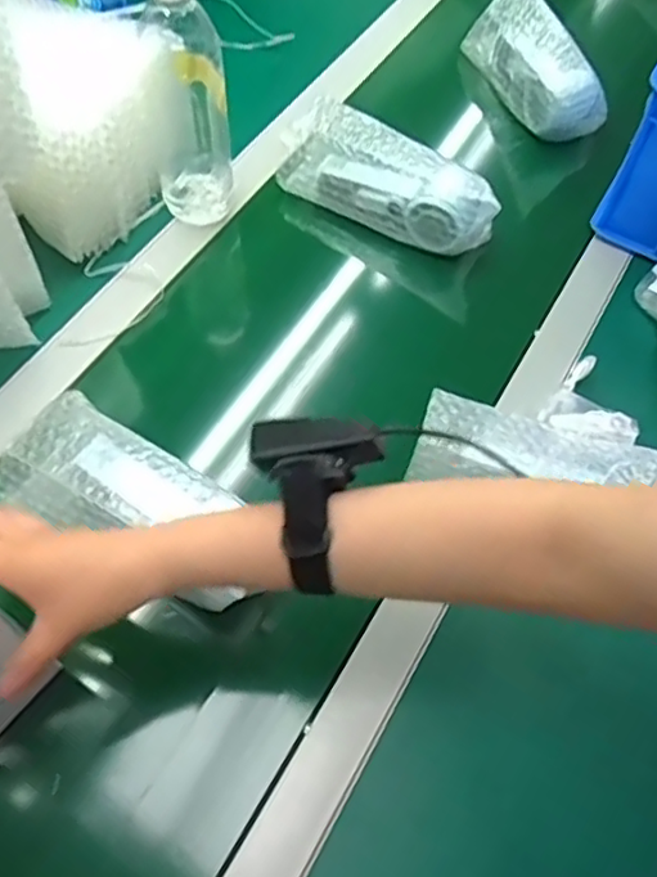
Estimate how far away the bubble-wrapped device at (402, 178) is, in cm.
70.0
